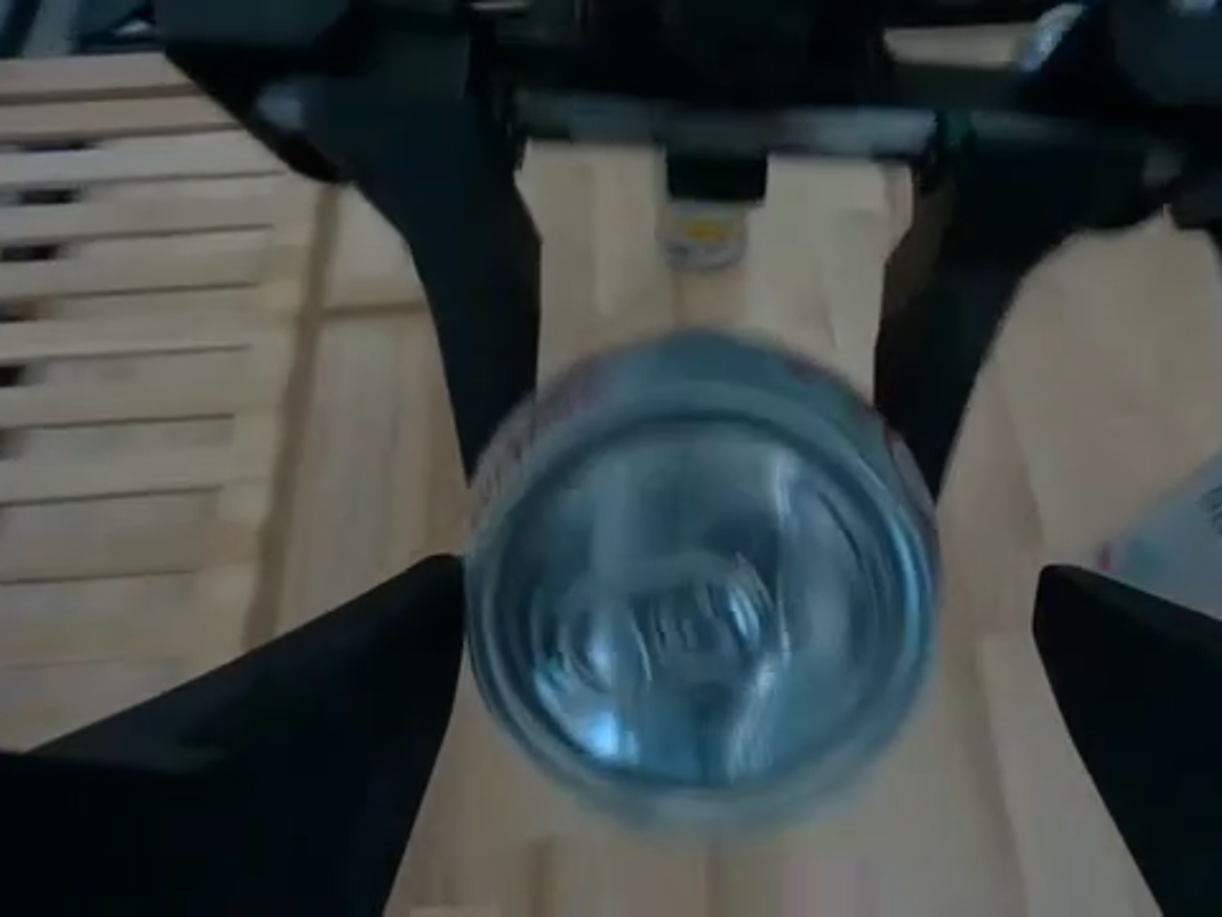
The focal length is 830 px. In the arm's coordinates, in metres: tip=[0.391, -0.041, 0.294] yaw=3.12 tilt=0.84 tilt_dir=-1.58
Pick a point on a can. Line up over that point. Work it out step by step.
Can: at (696, 587)
Going straight down, the gripper lands at: (776, 610)
Gap right in the image ≈ -0.010 m
Gap up in the image ≈ -0.002 m
Image right, in the arm's axes = (cos(yaw), sin(yaw)) = (cos(3.12), sin(3.12)) = (-1.000, 0.022)
Image up, in the arm's axes = (-sin(yaw), cos(yaw)) = (-0.022, -1.000)
Move = gap right × image right + gap up × image up = -0.010 × (-1.000, 0.022) + (-0.002) × (-0.022, -1.000) = (0.010, 0.002) m
Goal = tip + move = (0.391, -0.041) + (0.010, 0.002) = (0.401, -0.039) m
Distance to move = √(0.010² + 0.002²) = 0.010 m
Lined up before the move (within 0.02 m)? 0.010 < 0.02, so yes
